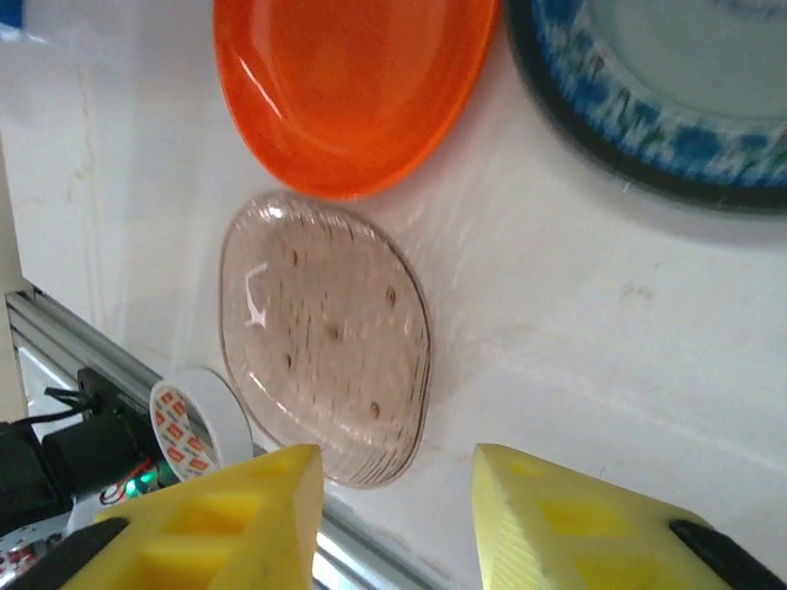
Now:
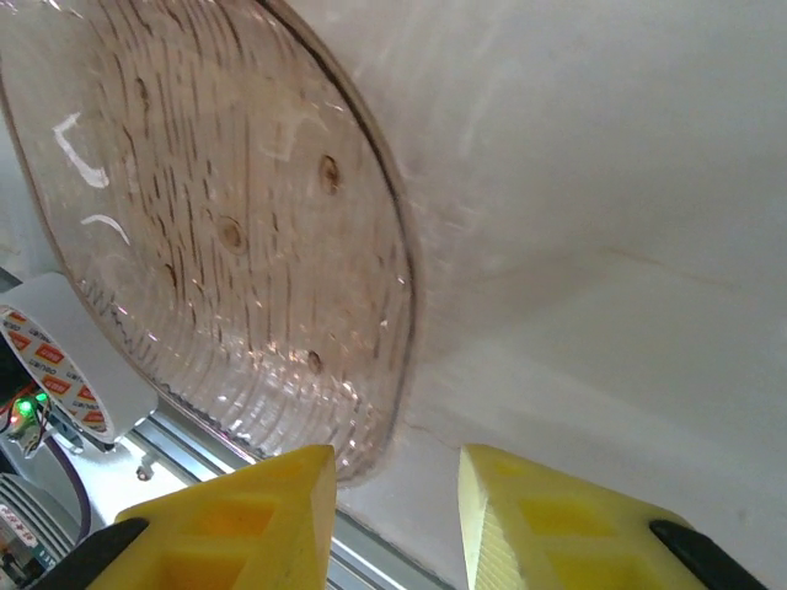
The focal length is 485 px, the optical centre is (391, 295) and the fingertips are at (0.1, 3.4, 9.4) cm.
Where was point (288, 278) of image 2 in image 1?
[363, 356]
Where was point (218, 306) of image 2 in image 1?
[316, 378]
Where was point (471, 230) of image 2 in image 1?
[458, 322]
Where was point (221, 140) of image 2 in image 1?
[335, 282]
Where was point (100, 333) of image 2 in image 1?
[234, 401]
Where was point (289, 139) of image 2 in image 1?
[371, 281]
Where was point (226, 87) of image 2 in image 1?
[342, 257]
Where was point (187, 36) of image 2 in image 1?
[326, 234]
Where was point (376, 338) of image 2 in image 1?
[412, 388]
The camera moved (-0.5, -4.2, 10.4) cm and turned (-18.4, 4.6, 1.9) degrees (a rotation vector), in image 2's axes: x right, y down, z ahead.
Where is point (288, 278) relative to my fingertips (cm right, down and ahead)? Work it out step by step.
Same point in image 1: (363, 356)
Lens distortion: small
Corrected for the turn = (363, 356) rotated by (18.4, -4.6, -1.9) degrees = (322, 200)
Disparity in y = 200 - 278 = -78 px
Pixels from centre = 200 - 295 = -95 px
Depth = (focal length · move down - pixels from centre · move ahead) / disparity = (485 · (-4.2) - (-95) · 10.4) / (-78) = (-2037 - (-988)) / (-78) = -1049 / (-78) = 13.4 cm
Right of the camera = (x - centre x) · depth / focal length = (288 - 391) · 13.4 / 485 = -2.8 cm
Down from the camera = (y - centre y) · depth / focal length = (278 - 295) · 13.4 / 485 = -0.5 cm
Offset = (right, down, depth) - fingertips = (-2.8, -0.5, 13.4) - (0.1, 3.4, 9.4) = (-2.9, -3.9, 4.0) cm
Between the fingers? no
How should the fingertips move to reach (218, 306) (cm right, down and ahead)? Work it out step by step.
Same point in image 1: (316, 378)
Lens distortion: small
Corrected for the turn = (316, 378) rotated by (18.4, -4.6, -1.9) degrees = (276, 224)
Disparity in y = 224 - 306 = -82 px
Pixels from centre = 224 - 295 = -71 px
Depth = (focal length · move down - pixels from centre · move ahead) / disparity = (485 · (-4.2) - (-71) · 10.4) / (-82) = (-2037 - (-738.4)) / (-82) = -1298.6 / (-82) = 15.8 cm
Right of the camera = (x - centre x) · depth / focal length = (218 - 391) · 15.8 / 485 = -5.6 cm
Down from the camera = (y - centre y) · depth / focal length = (306 - 295) · 15.8 / 485 = 0.4 cm
Offset = (right, down, depth) - fingertips = (-5.6, 0.4, 15.8) - (0.1, 3.4, 9.4) = (-5.7, -3.0, 6.4) cm
Between the fingers? no
